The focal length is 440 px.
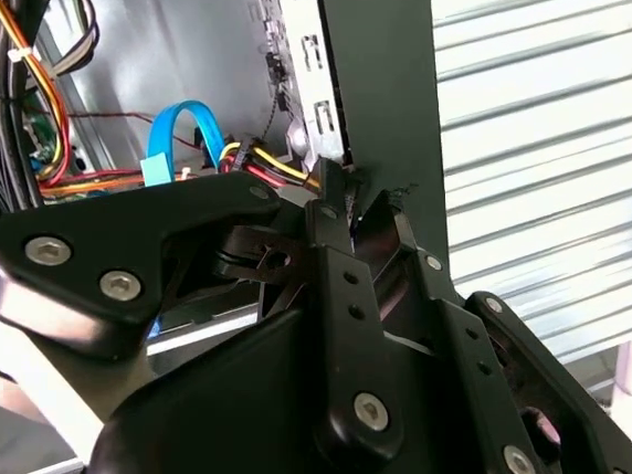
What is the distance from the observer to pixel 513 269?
0.441 metres

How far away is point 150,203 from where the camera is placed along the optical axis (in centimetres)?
8.7

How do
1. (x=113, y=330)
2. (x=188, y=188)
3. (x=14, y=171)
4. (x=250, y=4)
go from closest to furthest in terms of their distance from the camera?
(x=113, y=330) < (x=188, y=188) < (x=14, y=171) < (x=250, y=4)

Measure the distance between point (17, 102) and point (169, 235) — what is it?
0.612 ft

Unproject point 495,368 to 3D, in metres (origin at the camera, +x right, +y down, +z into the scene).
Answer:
(0.035, 0.026, 0.085)

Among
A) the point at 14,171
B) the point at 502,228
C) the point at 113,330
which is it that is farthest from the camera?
the point at 502,228

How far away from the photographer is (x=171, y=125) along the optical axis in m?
0.142

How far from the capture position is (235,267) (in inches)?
4.17

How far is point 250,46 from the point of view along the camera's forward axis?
0.962 ft

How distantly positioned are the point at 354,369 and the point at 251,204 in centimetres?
4.9

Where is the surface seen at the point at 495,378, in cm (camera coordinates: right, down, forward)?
(3.4, 2.7, 8.3)

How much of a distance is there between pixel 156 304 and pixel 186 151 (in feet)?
0.850

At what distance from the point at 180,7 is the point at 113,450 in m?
0.286

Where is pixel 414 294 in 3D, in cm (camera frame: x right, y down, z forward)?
(2.5, 1.4, 11.0)

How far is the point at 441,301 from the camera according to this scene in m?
0.100

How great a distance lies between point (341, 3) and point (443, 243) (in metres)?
0.102

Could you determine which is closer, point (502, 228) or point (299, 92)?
point (299, 92)

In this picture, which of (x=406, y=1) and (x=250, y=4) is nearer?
(x=406, y=1)

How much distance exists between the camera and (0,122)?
211 mm

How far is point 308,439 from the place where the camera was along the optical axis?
0.065 meters

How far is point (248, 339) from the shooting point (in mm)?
76

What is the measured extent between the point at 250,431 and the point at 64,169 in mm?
216

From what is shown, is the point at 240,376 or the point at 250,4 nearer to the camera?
the point at 240,376
